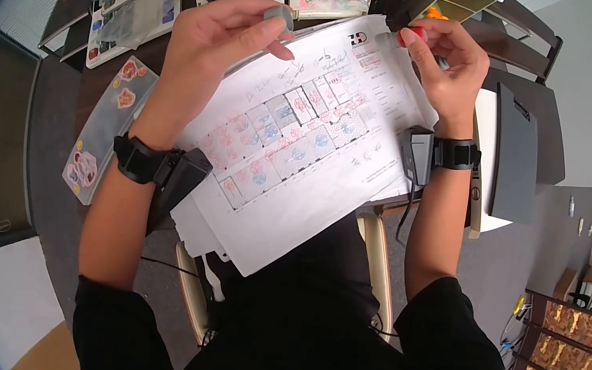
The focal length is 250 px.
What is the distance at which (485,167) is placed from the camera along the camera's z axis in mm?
396

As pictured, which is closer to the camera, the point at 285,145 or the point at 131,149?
the point at 131,149

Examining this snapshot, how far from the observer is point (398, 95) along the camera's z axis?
279 mm

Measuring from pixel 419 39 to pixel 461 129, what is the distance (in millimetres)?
110

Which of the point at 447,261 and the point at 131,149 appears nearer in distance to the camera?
the point at 131,149

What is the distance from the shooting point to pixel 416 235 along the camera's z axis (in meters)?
0.309

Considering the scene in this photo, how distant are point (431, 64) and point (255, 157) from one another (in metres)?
0.204

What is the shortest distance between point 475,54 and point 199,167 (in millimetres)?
283

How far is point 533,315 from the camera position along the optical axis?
127.9 cm

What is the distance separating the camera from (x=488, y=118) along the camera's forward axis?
394 millimetres

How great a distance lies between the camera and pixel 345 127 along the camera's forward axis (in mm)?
273

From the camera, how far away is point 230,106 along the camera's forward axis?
25.4 cm

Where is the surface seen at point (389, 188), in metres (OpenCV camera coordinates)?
(0.117, 0.004, 0.290)

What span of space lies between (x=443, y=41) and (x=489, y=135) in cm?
31.7

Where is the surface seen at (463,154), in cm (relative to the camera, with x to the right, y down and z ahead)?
(19.0, -3.6, 23.0)

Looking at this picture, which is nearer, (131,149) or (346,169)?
(131,149)

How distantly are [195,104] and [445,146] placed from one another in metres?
0.266

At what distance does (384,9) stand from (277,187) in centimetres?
29.2

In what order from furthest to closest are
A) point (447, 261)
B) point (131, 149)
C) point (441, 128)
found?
point (447, 261)
point (441, 128)
point (131, 149)

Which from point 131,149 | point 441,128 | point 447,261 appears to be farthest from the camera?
point 447,261

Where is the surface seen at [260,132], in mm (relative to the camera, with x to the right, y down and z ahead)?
(-39, -56, 258)

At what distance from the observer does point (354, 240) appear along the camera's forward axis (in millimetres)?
541

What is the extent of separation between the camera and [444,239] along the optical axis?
0.277 meters
